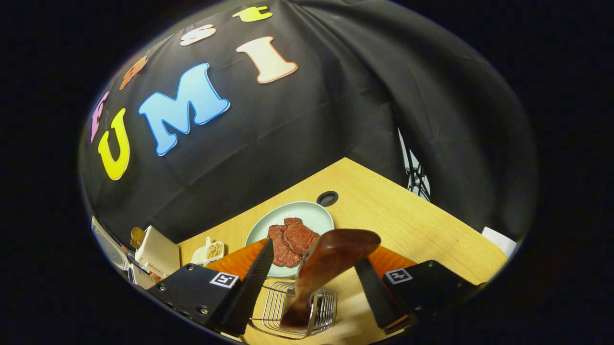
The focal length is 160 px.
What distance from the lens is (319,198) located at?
36.9 centimetres

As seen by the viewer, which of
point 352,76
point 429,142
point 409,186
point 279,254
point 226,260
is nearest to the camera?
point 226,260

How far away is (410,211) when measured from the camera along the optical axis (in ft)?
0.76

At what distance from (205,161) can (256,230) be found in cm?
33.6

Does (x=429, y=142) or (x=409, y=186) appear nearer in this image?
(x=429, y=142)

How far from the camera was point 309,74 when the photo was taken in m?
0.47

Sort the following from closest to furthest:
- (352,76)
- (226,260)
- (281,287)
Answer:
(226,260) < (281,287) < (352,76)

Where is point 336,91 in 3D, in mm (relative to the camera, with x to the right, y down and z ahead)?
(110, -364, 504)

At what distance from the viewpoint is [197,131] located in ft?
1.36

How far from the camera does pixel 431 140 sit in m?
0.38

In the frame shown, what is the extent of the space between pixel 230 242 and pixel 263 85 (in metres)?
0.58

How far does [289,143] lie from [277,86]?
0.816 ft

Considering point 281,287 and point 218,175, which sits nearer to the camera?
point 281,287

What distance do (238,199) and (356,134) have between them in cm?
52.8

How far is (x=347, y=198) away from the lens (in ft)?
1.10

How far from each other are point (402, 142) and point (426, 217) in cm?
46.4

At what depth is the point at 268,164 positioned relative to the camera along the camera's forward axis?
53.0 cm

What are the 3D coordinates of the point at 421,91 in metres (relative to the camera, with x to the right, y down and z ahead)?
(0.373, -0.312, 0.326)

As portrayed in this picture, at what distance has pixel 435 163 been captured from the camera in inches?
15.73

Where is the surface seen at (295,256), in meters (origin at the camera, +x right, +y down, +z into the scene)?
(-0.021, 0.156, 0.228)

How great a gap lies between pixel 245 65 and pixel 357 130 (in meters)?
0.53

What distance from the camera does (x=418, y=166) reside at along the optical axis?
0.56 metres

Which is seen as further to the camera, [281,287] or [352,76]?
[352,76]
